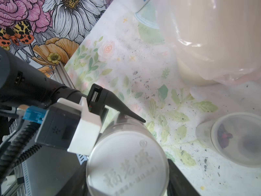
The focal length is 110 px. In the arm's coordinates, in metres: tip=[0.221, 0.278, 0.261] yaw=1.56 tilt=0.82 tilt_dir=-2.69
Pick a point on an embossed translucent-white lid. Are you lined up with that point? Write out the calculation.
Embossed translucent-white lid: at (128, 162)
Spot straight below the gripper: (126, 165)
Error right in the picture ≈ 0.007 m
Error up in the picture ≈ 0.005 m
Picture right, in the arm's axes = (cos(yaw), sin(yaw)) = (cos(1.56), sin(1.56)) = (0.011, 1.000)
Picture up, in the arm's axes = (-sin(yaw), cos(yaw)) = (-1.000, 0.011)
Move = error right × picture right + error up × picture up = 0.007 × (0.011, 1.000) + 0.005 × (-1.000, 0.011) = (-0.005, 0.007) m
Goal = tip + move = (0.221, 0.278) + (-0.005, 0.007) = (0.216, 0.285) m
Distance to move = √((-0.005)² + 0.007²) = 0.009 m
Lined up (within 0.02 m)? 0.009 < 0.02, so yes
